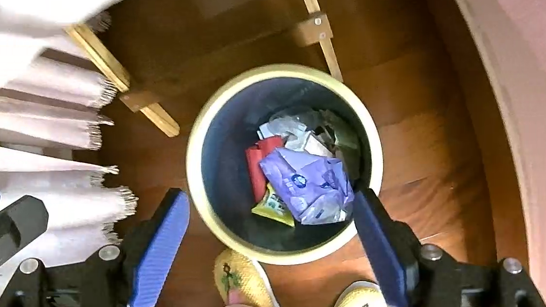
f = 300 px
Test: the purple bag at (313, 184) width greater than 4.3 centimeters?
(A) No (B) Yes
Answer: (B) Yes
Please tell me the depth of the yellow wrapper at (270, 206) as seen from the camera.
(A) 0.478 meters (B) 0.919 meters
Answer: (A) 0.478 meters
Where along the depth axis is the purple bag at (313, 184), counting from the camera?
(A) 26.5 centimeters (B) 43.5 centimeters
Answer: (B) 43.5 centimeters
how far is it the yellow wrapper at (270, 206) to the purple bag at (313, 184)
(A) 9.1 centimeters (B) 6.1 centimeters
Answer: (A) 9.1 centimeters
